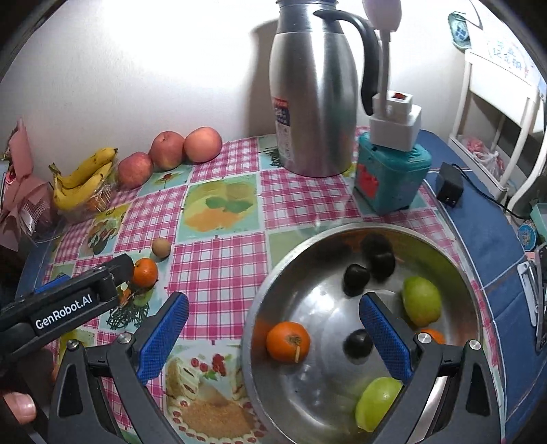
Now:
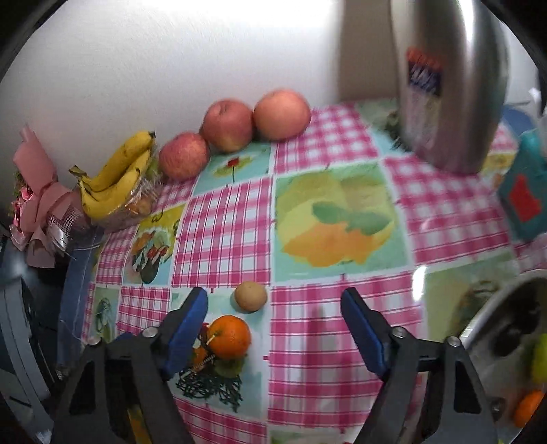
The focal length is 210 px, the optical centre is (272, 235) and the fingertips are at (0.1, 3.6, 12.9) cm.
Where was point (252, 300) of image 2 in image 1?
[162, 249]
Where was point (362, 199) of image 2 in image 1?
[237, 194]
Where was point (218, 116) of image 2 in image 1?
[161, 143]
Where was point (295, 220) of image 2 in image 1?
[195, 207]
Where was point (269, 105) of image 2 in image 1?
[192, 137]
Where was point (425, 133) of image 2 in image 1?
[286, 151]
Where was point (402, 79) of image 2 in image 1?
[274, 118]
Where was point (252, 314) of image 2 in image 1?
[161, 262]
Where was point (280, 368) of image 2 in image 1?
[173, 293]
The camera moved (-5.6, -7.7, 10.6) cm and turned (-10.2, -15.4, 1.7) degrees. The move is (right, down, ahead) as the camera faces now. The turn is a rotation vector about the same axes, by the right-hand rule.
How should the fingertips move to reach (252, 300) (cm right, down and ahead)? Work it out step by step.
Same point in image 1: (162, 249)
Lens distortion: significant, but it mostly cancels in the depth
With the camera's turn undone = (162, 249) rotated by (10.2, 15.4, -1.7) degrees = (226, 214)
Shift in y = 214 - 300 = -86 px
Pixels from centre = 214 - 235 = -21 px
Depth = (focal length * move down - pixels from centre * move ahead) / shift = (210 * (-7.7) - (-21) * 10.6) / (-86) = (-1617 - (-222.6)) / (-86) = -1394.4 / (-86) = 16.2 cm
Right of the camera: about -1.6 cm
Down from the camera: about 5.3 cm
Offset = (right, down, depth) - fingertips = (-1.6, 5.3, 16.2) - (0.1, 3.6, 12.9) = (-1.7, 1.7, 3.3) cm
Between the fingers? no
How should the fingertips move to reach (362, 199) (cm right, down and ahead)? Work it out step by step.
Same point in image 1: (237, 194)
Lens distortion: too large to triangulate
Depth: about 17.8 cm
Right of the camera: about 8.2 cm
Down from the camera: about -3.3 cm
Offset = (right, down, depth) - fingertips = (8.2, -3.3, 17.8) - (0.1, 3.6, 12.9) = (8.1, -6.9, 4.9) cm
Between the fingers? no
